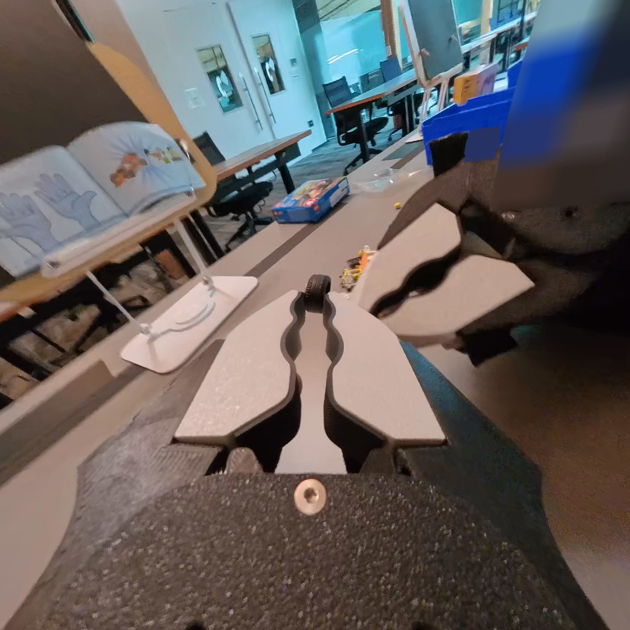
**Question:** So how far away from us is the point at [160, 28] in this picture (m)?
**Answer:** I'd estimate 3.594 m.

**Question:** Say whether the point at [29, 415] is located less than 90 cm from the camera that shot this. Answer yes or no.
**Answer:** yes

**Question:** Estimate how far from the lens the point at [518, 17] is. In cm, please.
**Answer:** About 424.5 cm.

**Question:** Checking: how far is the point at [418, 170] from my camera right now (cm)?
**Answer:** Its depth is about 68.6 cm.

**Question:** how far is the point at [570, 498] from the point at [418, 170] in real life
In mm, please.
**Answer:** Roughly 727 mm.

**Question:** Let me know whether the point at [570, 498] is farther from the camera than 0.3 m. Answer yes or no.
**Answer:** no

